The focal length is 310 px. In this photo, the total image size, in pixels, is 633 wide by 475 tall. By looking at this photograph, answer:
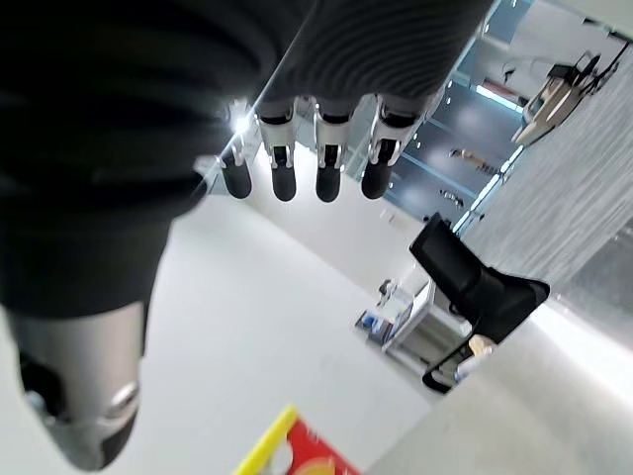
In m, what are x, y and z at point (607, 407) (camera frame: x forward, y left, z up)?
(0.243, -0.243, -0.123)

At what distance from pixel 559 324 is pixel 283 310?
1.291 m

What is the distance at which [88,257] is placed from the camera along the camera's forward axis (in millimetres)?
52

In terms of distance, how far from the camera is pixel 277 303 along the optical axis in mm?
1611

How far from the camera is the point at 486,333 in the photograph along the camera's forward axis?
1.009 metres

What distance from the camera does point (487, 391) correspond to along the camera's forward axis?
410 mm

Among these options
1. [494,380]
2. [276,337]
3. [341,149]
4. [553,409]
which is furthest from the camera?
[276,337]

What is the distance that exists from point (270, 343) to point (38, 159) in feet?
4.490

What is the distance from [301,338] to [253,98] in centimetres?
146.3

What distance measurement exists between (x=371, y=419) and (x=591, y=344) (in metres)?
1.111

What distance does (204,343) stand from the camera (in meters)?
1.196

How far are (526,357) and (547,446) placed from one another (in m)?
0.135

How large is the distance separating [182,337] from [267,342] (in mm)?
351

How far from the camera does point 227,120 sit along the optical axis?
0.060 meters

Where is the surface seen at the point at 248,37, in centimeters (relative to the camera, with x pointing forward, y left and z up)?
(5.3, 0.9, 3.6)

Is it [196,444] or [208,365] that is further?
[208,365]

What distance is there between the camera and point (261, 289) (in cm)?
165.6

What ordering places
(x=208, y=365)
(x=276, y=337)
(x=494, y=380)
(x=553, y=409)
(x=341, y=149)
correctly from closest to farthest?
(x=341, y=149)
(x=553, y=409)
(x=494, y=380)
(x=208, y=365)
(x=276, y=337)

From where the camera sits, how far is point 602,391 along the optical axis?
0.846ft

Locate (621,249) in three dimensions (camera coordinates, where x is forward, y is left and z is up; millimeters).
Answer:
(362, -374, 3)

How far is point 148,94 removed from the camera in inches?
1.87

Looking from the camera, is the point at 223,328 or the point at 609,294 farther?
the point at 223,328

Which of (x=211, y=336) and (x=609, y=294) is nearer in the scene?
(x=609, y=294)
